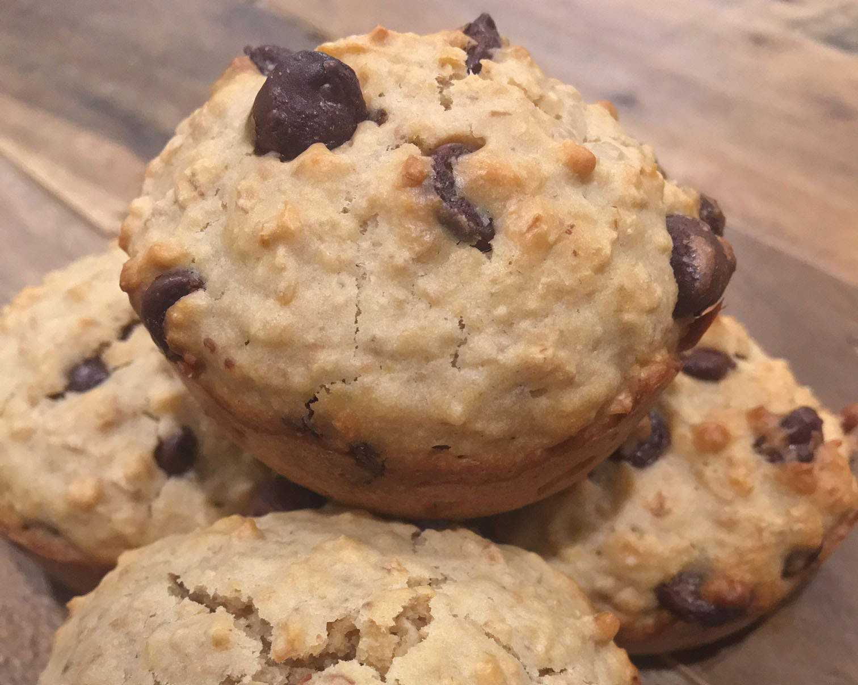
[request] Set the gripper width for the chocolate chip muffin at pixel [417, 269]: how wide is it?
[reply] Close to 2.7 inches.
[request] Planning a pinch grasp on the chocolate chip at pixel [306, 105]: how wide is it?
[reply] The chocolate chip at pixel [306, 105]: about 0.5 inches.
